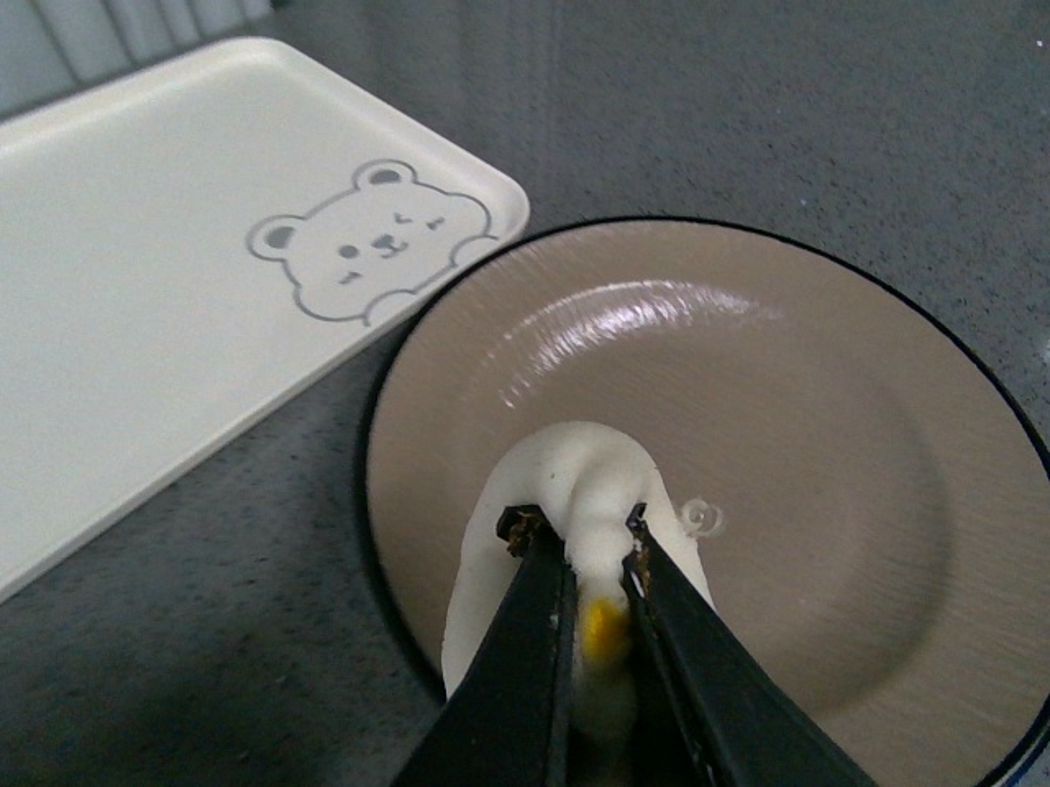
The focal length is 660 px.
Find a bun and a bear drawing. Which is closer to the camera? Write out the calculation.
Bun: pixel (566, 494), depth ~ 9.0 cm
Bear drawing: pixel (369, 238), depth ~ 33.4 cm
Depths: 9.0 < 33.4
Closer to the camera: bun
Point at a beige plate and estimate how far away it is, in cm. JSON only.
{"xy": [788, 427], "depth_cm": 24.8}
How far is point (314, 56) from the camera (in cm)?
44.5
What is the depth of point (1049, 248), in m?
0.331
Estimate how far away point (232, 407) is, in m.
0.267
